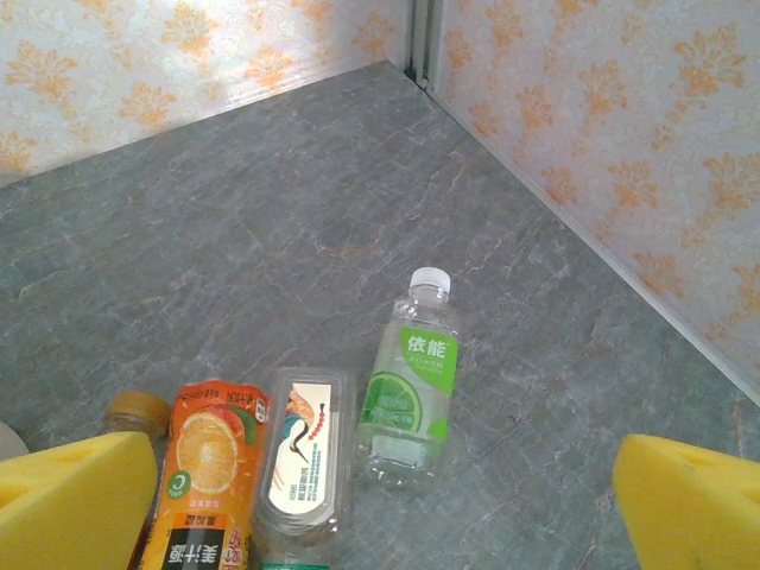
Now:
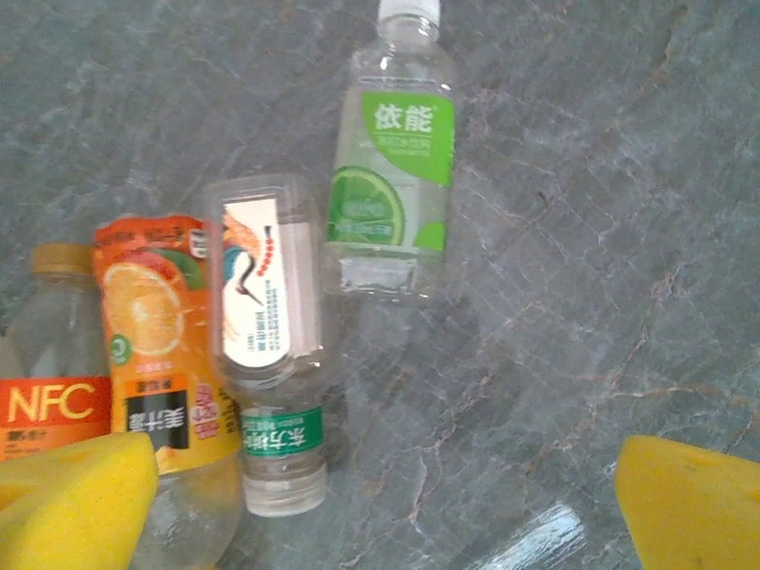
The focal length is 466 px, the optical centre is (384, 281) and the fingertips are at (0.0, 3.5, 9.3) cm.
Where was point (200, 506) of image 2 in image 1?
out of view
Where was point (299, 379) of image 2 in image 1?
[322, 533]
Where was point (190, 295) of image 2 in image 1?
[246, 448]
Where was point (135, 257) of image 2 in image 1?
[215, 410]
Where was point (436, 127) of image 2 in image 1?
[447, 355]
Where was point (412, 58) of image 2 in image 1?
[430, 311]
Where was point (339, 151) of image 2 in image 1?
[379, 360]
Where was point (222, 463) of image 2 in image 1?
out of view
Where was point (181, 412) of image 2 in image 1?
[215, 550]
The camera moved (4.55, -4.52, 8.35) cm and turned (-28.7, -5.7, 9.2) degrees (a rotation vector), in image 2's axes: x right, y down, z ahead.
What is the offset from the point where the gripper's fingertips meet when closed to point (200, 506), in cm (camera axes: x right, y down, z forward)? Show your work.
In image 1: out of view, so can't triangulate
Depth ≈ 21.9 cm
Right of the camera ≈ -8.8 cm
Down from the camera ≈ 10.7 cm
Offset = (right, down, depth) - fingertips = (-8.8, 10.7, 21.9) - (0.0, 3.5, 9.3) = (-8.8, 7.2, 12.6) cm
Would closing now pinch that exact spot? no
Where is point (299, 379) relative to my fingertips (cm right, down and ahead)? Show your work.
In image 1: (322, 533)
Lens distortion: small
Corrected for the turn = (322, 533) rotated by (28.7, 5.7, -9.2) degrees = (392, 281)
Shift in y = 281 - 379 = -98 px
Pixels from centre = 281 - 281 = 0 px
Depth = (focal length · move down - pixels from centre · move ahead) / shift = (466 · (-4.52) - 0 · 8.35) / (-98) = (-2106.32 - 0) / (-98) = -2106.32 / (-98) = 21.5 cm
Right of the camera = (x - centre x) · depth / focal length = (299 - 384) · 21.5 / 466 = -3.9 cm
Down from the camera = (y - centre y) · depth / focal length = (379 - 281) · 21.5 / 466 = 4.5 cm
Offset = (right, down, depth) - fingertips = (-3.9, 4.5, 21.5) - (0.0, 3.5, 9.3) = (-3.9, 1.0, 12.2) cm
Would closing now pinch that exact spot? no
